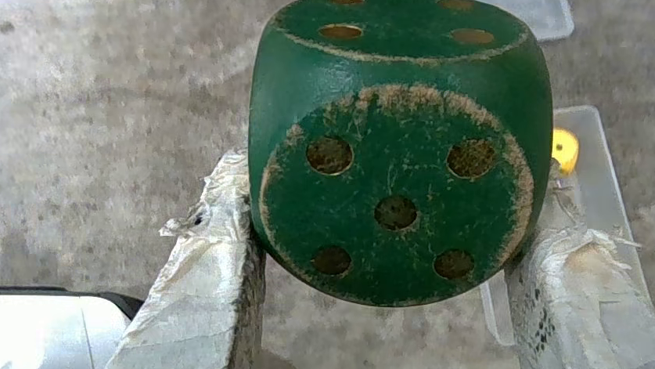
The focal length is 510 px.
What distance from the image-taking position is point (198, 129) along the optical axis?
0.731 metres

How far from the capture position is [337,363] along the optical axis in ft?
2.080

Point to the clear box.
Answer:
(591, 160)

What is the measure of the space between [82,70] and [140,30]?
107 millimetres

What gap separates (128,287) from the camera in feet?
2.222

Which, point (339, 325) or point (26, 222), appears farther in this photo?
point (26, 222)

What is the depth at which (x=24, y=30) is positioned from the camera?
79.7 cm

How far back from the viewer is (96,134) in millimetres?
740

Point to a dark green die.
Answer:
(396,137)

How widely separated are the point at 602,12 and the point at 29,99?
878mm

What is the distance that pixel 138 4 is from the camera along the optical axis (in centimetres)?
79.4

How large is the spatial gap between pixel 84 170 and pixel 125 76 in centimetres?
15.5

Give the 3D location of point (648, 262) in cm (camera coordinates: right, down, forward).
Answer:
(41.7, 10.1, 63.7)

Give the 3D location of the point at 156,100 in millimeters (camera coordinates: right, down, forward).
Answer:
(-256, -124, 748)

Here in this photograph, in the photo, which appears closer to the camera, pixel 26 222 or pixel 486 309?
pixel 486 309

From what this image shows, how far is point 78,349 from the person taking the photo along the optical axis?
41.0cm

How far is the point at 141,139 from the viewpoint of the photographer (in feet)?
2.404

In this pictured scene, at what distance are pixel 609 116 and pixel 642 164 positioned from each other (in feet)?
0.262

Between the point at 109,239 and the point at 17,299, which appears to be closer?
the point at 17,299
